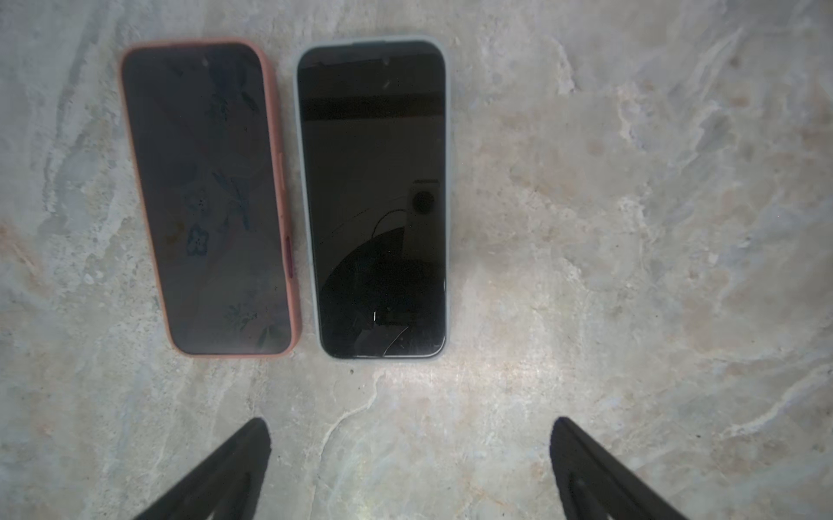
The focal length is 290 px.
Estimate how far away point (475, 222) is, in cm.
15.6
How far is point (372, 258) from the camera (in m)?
0.15
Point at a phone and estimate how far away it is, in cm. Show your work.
Location: (371, 87)
Edge pixels: (304, 199), (448, 196)
Span in pixels = √((448 − 304)² + (199 − 196)²) = 144 px
Real span ≈ 7.2 cm
Depth = focal length × real span ÷ span in pixels = 290 × 7.2 ÷ 144 = 14.5 cm
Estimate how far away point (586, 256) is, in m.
0.16
